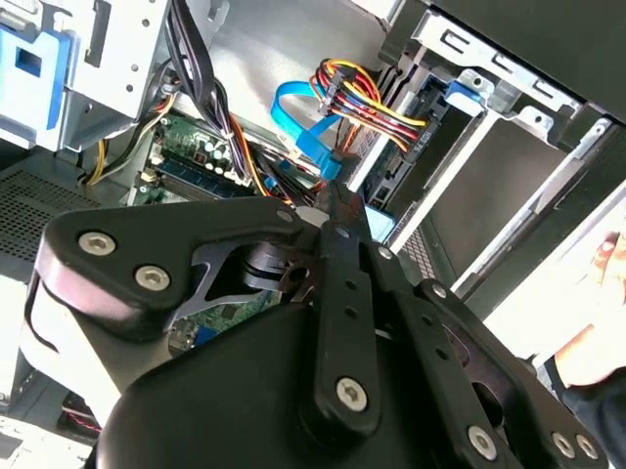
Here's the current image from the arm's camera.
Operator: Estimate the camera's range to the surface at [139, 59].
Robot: 173 mm
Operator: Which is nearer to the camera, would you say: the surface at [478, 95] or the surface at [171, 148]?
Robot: The surface at [478, 95]
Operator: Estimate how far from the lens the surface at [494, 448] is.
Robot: 66 mm
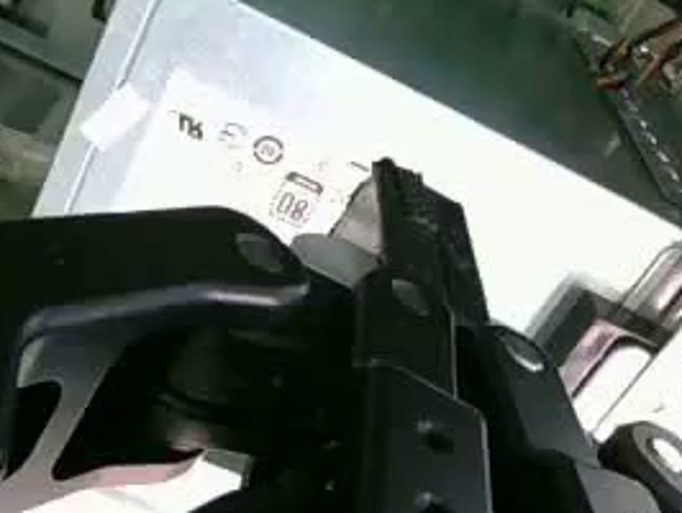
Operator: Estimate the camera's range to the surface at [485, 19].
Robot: 306 mm
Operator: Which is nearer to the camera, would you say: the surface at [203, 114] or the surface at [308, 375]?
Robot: The surface at [308, 375]
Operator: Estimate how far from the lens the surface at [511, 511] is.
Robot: 104 mm
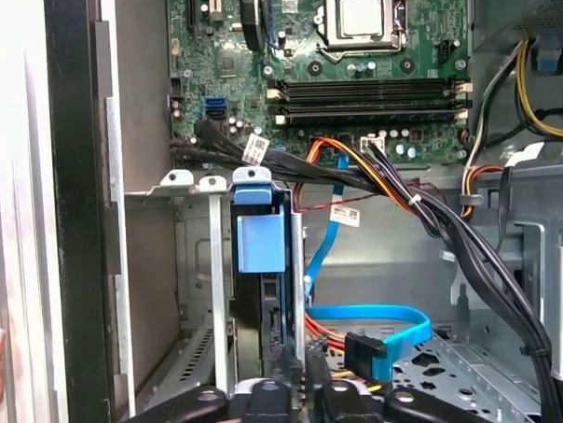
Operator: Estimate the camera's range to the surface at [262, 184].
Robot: 168 mm
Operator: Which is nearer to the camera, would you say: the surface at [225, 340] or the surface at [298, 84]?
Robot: The surface at [225, 340]
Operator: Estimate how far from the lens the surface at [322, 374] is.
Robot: 124 mm
